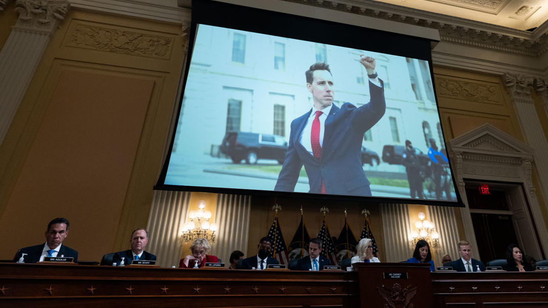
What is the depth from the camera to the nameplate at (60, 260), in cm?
291.4
